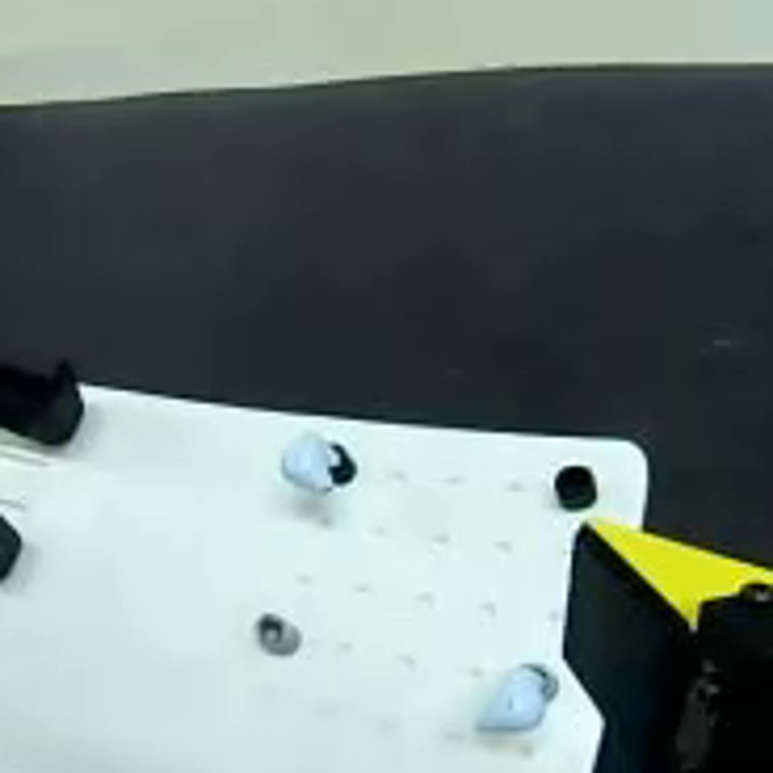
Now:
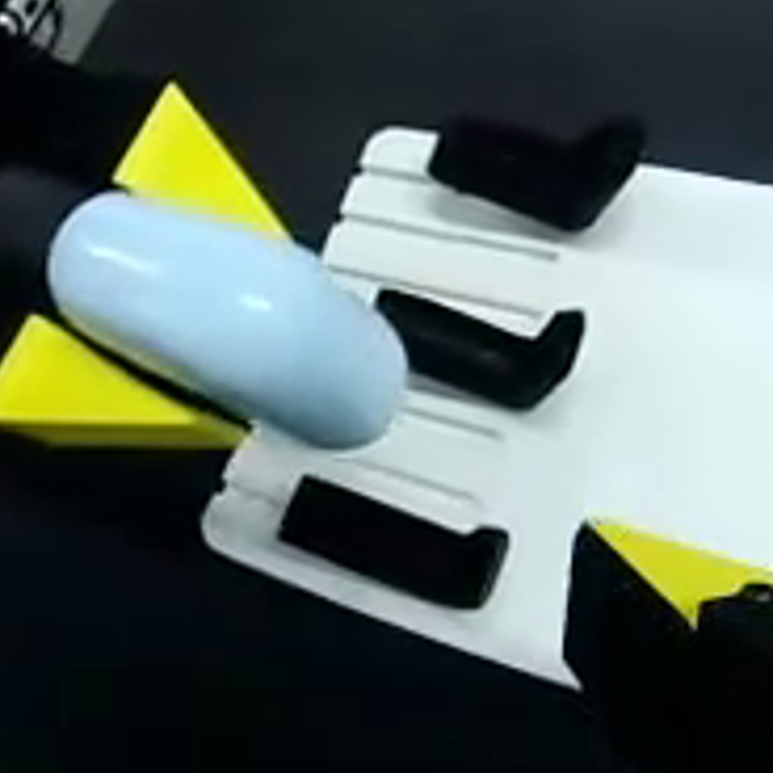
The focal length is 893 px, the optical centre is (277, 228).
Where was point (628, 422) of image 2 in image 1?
[67, 594]
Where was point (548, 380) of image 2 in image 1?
[3, 557]
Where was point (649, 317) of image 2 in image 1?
[96, 513]
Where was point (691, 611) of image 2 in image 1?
on the gripper
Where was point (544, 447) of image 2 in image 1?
[12, 607]
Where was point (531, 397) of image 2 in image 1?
out of view
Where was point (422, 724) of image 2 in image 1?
out of view
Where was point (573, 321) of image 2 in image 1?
out of view
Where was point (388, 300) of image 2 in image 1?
out of view
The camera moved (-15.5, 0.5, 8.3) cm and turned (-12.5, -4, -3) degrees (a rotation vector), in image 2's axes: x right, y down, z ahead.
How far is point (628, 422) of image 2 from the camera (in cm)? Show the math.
In image 1: (67, 594)
Lens distortion: too large to triangulate
Depth by eye ≈ 23.0 cm
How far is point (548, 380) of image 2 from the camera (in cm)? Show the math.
In image 1: (3, 557)
Lens distortion: too large to triangulate
Depth by eye ≈ 23.0 cm
